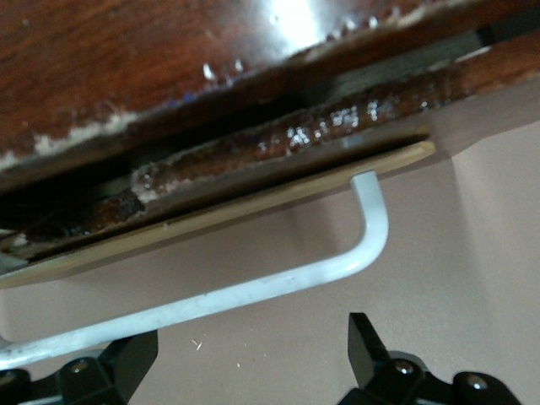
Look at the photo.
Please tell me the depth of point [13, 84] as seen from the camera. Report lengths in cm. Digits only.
6.2
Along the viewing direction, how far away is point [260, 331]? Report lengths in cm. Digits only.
25.7
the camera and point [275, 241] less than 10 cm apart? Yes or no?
No
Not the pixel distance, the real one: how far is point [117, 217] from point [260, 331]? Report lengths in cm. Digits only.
19.4
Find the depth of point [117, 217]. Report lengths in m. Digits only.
0.091
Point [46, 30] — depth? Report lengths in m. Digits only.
0.062
